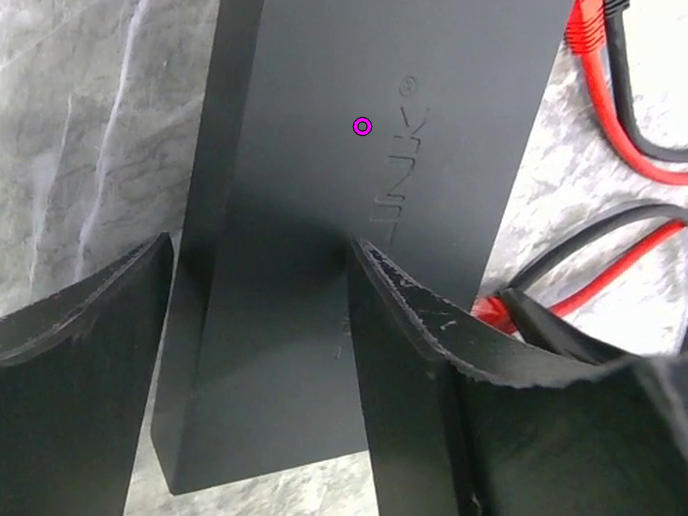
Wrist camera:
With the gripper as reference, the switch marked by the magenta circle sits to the right.
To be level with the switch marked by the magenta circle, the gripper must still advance 1.8 centimetres.
